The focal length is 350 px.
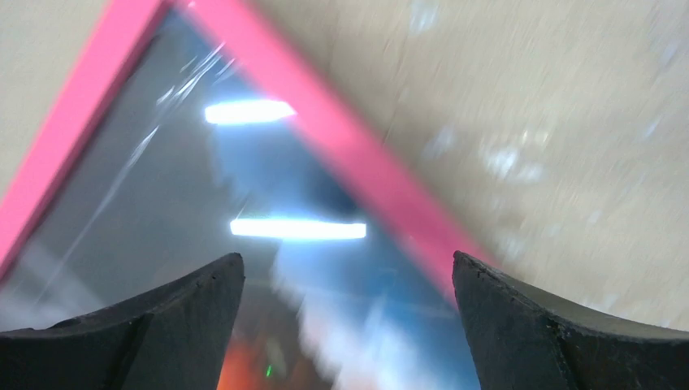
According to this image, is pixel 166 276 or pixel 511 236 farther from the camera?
pixel 166 276

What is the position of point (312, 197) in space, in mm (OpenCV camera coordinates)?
(-24, -1, 220)

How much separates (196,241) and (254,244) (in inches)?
1.69

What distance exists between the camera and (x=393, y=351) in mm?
239

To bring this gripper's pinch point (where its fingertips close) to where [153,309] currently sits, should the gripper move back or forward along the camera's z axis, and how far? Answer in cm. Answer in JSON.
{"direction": "back", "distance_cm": 6.5}

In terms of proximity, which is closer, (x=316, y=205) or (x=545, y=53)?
(x=545, y=53)

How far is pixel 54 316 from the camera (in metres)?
0.286

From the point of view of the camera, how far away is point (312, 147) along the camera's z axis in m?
0.211

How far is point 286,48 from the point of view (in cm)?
20.4

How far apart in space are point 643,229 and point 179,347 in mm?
232

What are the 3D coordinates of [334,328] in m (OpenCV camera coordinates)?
(-0.012, 0.089, 0.242)

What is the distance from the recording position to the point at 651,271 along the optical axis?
198 mm

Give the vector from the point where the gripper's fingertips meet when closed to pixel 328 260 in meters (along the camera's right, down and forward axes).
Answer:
(-0.013, 0.013, 0.082)

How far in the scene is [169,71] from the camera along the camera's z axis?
218mm

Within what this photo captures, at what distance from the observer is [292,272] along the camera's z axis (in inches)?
9.35

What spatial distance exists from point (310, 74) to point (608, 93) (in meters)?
0.160

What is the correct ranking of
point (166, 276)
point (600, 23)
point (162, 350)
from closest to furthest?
point (162, 350) → point (600, 23) → point (166, 276)

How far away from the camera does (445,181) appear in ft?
0.679

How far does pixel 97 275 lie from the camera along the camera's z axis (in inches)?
10.44

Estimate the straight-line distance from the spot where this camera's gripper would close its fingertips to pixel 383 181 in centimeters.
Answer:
7.5

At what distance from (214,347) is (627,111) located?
0.222m

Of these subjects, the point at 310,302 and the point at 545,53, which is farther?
the point at 310,302

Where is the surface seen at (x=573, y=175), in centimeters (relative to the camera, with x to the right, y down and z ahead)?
(12.3, -1.3, 19.4)

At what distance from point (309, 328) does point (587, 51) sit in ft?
0.765

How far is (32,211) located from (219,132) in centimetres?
16.4

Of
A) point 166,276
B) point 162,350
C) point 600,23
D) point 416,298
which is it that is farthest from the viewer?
point 166,276

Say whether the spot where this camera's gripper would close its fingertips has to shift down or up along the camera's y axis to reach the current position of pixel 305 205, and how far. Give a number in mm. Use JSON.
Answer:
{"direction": "up", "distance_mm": 22}
